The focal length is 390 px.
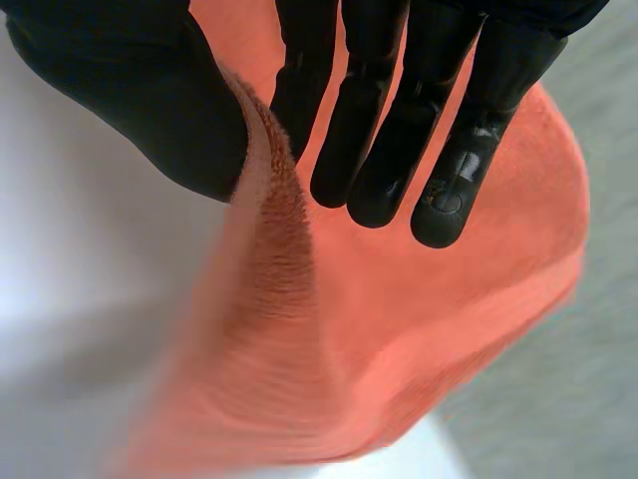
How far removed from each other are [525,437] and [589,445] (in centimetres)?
7.1

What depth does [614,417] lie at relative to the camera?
482mm

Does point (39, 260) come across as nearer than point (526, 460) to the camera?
Yes

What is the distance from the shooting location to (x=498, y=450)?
53.8 cm

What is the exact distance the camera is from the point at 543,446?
0.515m

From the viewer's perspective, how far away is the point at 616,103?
476 millimetres

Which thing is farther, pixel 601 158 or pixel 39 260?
pixel 601 158

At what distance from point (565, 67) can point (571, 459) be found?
0.505 meters

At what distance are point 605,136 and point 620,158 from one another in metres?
0.032

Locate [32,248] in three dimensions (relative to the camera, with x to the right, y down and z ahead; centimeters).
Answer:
(-18.4, 0.8, 25.3)

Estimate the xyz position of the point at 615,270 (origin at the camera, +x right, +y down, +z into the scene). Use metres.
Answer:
(0.370, 0.043, 0.480)

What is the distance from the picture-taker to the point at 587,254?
0.491 meters

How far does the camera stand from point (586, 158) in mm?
490

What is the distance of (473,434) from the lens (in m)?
0.552

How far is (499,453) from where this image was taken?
53.7 cm

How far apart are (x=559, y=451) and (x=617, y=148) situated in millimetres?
393

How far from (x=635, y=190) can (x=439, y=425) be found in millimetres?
404

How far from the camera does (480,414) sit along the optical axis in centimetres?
54.8

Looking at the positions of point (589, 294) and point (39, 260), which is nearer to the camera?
point (39, 260)

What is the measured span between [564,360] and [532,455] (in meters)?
0.137

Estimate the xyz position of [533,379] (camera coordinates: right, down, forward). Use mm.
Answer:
(291, 191, 520)
